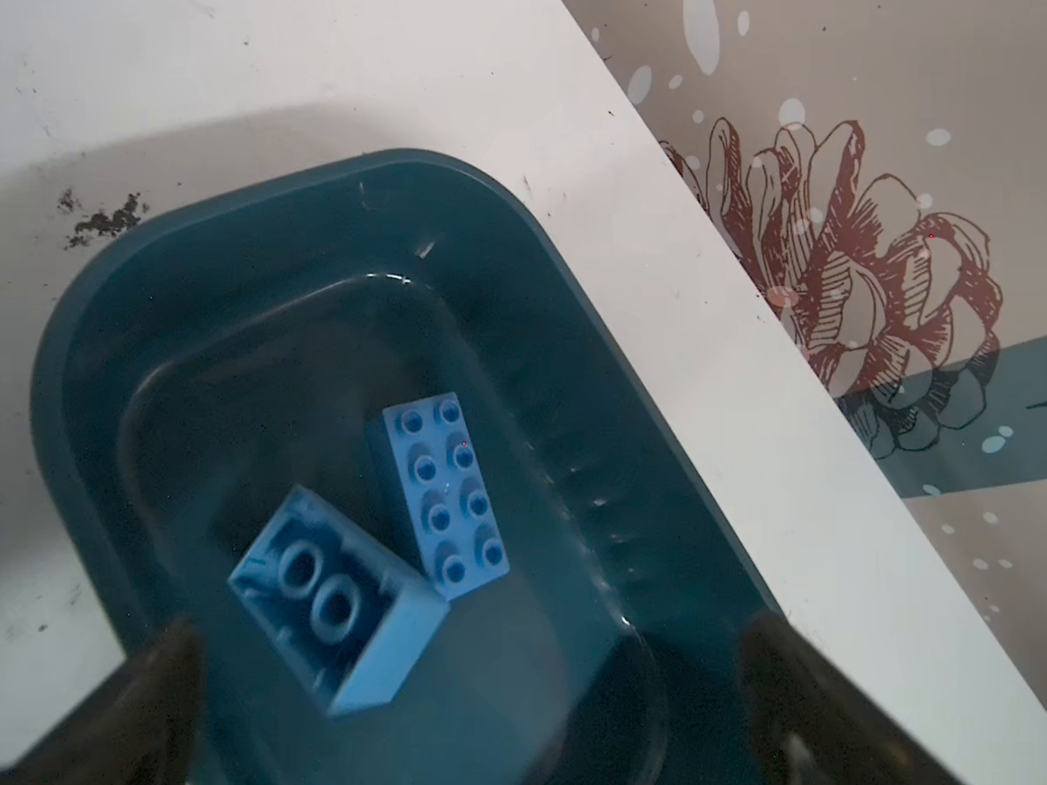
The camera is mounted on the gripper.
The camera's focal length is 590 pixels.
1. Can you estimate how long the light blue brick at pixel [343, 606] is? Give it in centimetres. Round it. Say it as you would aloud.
five centimetres
